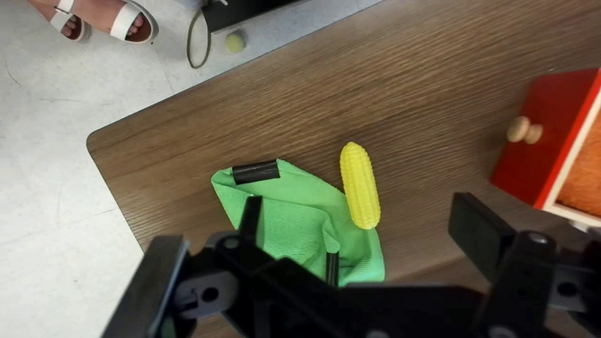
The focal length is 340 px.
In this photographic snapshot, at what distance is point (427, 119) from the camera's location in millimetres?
355

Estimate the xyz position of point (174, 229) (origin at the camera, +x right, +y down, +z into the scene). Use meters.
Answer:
(-0.149, 0.069, 0.405)

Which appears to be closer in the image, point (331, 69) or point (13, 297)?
point (331, 69)

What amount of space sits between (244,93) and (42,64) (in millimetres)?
1055

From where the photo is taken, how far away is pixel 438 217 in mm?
378

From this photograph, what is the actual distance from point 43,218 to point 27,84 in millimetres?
449

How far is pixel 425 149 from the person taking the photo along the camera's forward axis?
0.362 m

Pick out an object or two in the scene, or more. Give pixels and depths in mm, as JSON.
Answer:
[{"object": "red drawer", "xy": [556, 140], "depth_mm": 267}, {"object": "green cloth", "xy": [295, 226], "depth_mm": 390}]

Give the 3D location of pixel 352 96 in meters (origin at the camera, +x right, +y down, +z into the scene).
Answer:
(0.053, -0.077, 0.355)

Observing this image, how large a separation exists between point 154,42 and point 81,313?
3.327 feet

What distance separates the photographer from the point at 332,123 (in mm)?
363

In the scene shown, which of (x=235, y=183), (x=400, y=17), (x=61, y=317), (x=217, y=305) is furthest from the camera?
(x=61, y=317)

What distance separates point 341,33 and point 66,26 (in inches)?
38.34

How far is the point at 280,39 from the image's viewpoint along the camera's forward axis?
38.38 inches

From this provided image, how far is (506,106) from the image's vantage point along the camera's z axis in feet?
1.135

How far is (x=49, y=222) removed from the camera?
1.195 meters

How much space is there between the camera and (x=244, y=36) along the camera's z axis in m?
0.981

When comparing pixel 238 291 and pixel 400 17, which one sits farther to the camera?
pixel 400 17
